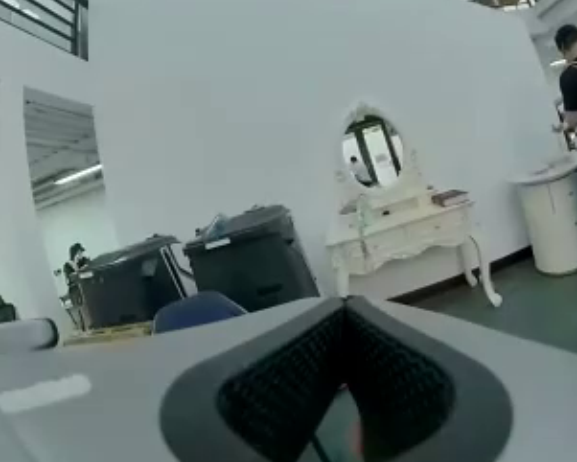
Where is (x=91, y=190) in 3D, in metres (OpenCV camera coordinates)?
(-2.891, -0.453, 3.989)

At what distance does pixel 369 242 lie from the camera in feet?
5.514

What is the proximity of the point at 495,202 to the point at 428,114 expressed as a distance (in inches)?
35.15

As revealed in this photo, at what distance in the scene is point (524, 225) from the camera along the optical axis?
1882mm

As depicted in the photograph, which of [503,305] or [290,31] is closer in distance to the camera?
[503,305]

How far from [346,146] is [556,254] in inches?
67.48

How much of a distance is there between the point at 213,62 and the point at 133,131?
85.9 cm

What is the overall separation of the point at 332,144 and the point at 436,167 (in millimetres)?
798

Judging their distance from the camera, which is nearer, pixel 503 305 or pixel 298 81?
pixel 503 305

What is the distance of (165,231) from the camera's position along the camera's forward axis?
2291 mm

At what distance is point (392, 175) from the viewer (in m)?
1.999

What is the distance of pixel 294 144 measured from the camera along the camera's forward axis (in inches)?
79.49

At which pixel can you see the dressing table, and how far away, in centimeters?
(403, 229), 165.8 centimeters

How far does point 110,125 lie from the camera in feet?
7.319

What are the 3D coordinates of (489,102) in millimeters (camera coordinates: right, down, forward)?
(1561, -958, 1744)

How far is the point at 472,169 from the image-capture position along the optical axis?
186.7 centimetres

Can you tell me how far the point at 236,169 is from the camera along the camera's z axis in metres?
2.112
